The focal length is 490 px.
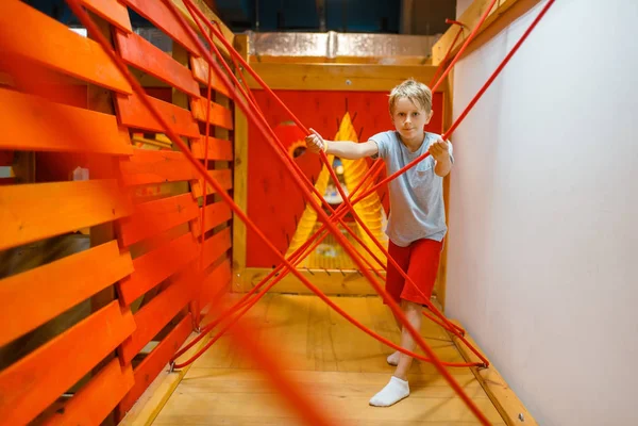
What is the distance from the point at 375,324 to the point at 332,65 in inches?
48.9

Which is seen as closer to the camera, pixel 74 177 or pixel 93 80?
pixel 93 80

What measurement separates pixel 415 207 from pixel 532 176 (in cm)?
36

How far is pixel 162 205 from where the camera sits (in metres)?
1.47

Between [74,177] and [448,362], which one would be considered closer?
[448,362]

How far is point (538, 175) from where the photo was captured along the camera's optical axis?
1285mm

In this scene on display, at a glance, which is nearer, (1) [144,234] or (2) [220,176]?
(1) [144,234]

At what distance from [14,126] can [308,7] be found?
384 cm

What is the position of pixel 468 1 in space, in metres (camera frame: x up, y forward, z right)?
(0.89, 2.05, 0.63)

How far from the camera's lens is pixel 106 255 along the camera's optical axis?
3.53ft

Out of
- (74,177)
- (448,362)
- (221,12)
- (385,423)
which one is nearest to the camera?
(385,423)

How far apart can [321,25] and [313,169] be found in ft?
7.30

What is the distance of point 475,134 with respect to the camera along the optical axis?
1.83 meters

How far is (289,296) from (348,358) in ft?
2.47

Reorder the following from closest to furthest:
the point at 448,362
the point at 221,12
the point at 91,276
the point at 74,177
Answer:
1. the point at 91,276
2. the point at 448,362
3. the point at 74,177
4. the point at 221,12

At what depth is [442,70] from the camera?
2.31 meters

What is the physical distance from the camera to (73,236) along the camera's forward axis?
1583mm

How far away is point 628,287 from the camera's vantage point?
895 mm

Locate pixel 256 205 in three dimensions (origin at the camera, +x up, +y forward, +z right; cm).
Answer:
(4, 246, -32)

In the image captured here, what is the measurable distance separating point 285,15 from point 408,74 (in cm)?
222

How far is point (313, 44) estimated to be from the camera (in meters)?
3.62

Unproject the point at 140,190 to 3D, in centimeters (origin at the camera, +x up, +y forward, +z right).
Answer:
(10, 208, -76)

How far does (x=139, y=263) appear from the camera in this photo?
1305mm
